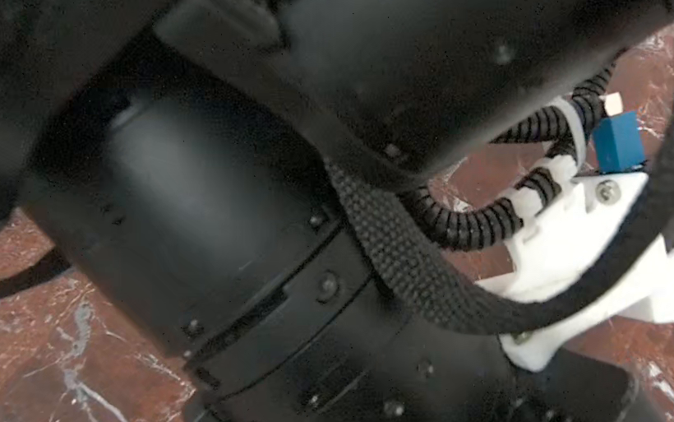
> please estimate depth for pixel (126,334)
23.7 cm.
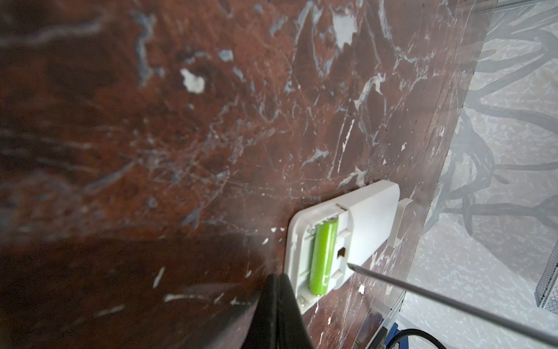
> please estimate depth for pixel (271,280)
8.6 cm.
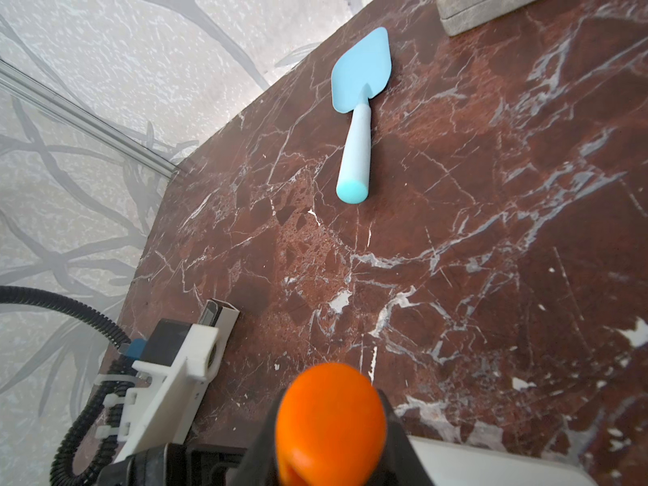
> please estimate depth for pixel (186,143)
67.7 cm.
